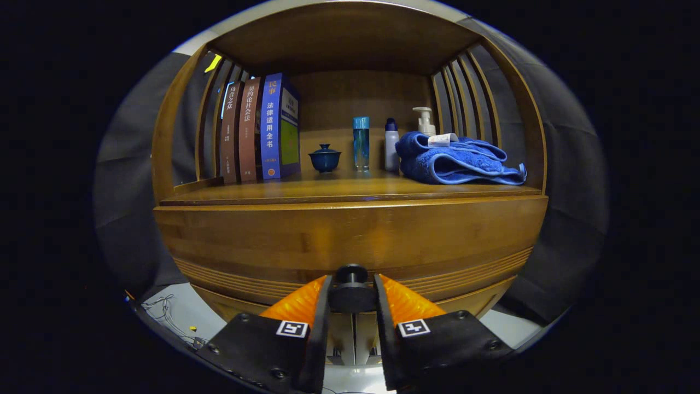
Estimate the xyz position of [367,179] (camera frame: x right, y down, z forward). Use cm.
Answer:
(1.9, -3.8, 24.2)

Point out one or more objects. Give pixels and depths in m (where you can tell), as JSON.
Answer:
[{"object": "countertop", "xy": [350, 189]}, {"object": "drawer knob", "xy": [351, 274], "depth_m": 0.137}, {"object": "towel", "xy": [456, 160], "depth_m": 0.177}]

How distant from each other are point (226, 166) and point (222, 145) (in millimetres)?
52

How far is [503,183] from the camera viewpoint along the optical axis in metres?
0.185

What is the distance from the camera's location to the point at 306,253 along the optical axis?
138mm

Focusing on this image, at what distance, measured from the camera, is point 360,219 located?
0.132 m

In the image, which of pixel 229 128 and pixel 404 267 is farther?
pixel 229 128

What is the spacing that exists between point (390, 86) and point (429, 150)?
393 mm

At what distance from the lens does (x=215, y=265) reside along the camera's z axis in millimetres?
142

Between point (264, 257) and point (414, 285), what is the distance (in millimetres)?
144

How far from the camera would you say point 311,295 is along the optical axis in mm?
106

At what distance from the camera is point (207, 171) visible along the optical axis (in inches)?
9.91

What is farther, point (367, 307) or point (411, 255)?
point (411, 255)

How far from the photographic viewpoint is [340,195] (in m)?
0.140

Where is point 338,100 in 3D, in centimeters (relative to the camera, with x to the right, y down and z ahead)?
(-4.4, -33.3, 42.3)

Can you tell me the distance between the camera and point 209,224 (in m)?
0.130

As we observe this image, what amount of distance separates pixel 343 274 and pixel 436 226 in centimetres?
8.9

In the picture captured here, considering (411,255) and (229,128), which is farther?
(229,128)
